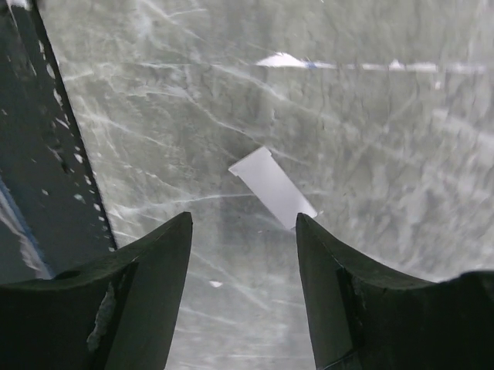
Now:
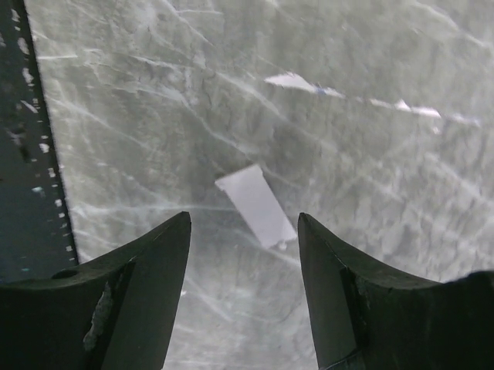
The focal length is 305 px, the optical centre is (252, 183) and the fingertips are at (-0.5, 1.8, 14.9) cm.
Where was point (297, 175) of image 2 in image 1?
[305, 152]
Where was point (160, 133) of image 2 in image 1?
[172, 130]
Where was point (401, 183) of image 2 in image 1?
[413, 146]
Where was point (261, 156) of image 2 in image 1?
[268, 138]
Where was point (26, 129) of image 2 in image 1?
[62, 143]
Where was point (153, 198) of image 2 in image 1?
[177, 192]
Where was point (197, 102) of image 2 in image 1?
[200, 95]
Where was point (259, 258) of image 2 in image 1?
[285, 241]
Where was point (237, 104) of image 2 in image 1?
[235, 91]
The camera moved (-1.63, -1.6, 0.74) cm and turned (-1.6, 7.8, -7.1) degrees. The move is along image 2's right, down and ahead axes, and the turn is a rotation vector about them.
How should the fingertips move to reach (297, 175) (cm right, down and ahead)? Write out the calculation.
In image 1: (305, 152)
Lens distortion: small
Corrected for the turn = (305, 152) rotated by (1.6, -7.8, 7.1) degrees = (267, 148)
Shift in x = 267 − 297 = -30 px
Pixels from centre = 267 − 252 = 15 px
Depth = (focal length × move right − pixels from centre × move ahead) / shift = (305 × (-1.63) − 15 × 0.74) / (-30) = (-497.15 − 11.1) / (-30) = -508.25 / (-30) = 16.9 cm
Right of the camera = (x − centre x) × depth / focal length = (297 − 252) × 16.9 / 305 = 2.5 cm
Down from the camera = (y − centre y) × depth / focal length = (175 − 183) × 16.9 / 305 = -0.4 cm
Offset = (right, down, depth) − fingertips = (2.5, -0.4, 16.9) − (-0.5, 1.8, 14.9) = (3.0, -2.2, 2.0) cm
Would the fingertips close on that exact spot? no
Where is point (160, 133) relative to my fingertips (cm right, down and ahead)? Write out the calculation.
In image 1: (172, 130)
Lens distortion: small
Corrected for the turn = (172, 130) rotated by (1.6, -7.8, 7.1) degrees = (133, 106)
Shift in x = 133 − 160 = -27 px
Pixels from centre = 133 − 252 = -119 px
Depth = (focal length × move right − pixels from centre × move ahead) / shift = (305 × (-1.63) − (-119) × 0.74) / (-27) = (-497.15 − (-88.06)) / (-27) = -409.09 / (-27) = 15.2 cm
Right of the camera = (x − centre x) × depth / focal length = (160 − 252) × 15.2 / 305 = -4.6 cm
Down from the camera = (y − centre y) × depth / focal length = (133 − 183) × 15.2 / 305 = -2.5 cm
Offset = (right, down, depth) − fingertips = (-4.6, -2.5, 15.2) − (-0.5, 1.8, 14.9) = (-4.1, -4.3, 0.3) cm
Would the fingertips close on that exact spot? no
